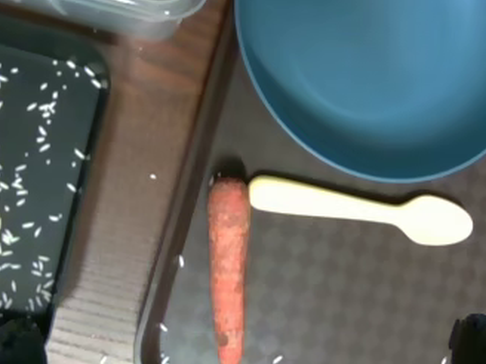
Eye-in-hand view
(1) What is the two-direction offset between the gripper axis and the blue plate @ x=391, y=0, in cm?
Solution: right by 10.2 and up by 3.3
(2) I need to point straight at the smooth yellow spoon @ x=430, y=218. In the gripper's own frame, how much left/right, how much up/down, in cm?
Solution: right by 12.8 and down by 10.2
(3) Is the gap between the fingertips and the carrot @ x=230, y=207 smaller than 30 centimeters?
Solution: yes
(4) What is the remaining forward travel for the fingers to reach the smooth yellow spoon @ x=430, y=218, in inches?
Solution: 8.4
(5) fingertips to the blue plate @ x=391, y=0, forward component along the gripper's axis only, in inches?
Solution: 11.1
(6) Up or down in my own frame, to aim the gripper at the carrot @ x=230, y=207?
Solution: down
